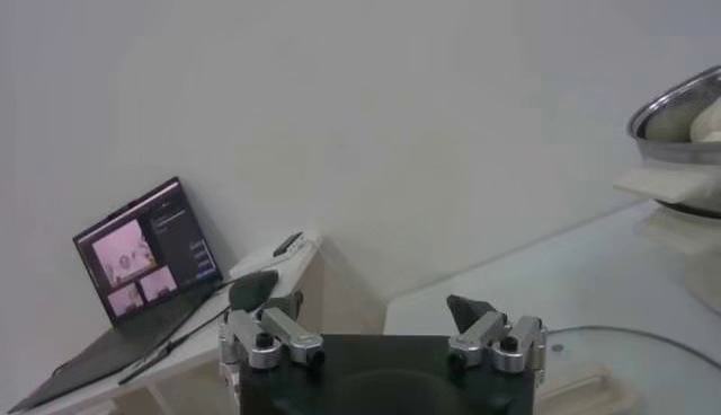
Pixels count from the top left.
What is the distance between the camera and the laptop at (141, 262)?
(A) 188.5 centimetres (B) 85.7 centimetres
(B) 85.7 centimetres
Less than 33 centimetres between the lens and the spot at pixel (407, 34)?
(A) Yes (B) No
(B) No
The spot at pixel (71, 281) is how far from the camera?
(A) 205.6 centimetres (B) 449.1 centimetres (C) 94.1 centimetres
(C) 94.1 centimetres
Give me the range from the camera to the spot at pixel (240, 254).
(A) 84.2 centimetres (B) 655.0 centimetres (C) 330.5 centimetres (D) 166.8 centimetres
(A) 84.2 centimetres
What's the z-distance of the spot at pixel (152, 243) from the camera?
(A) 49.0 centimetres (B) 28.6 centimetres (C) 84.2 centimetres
(C) 84.2 centimetres
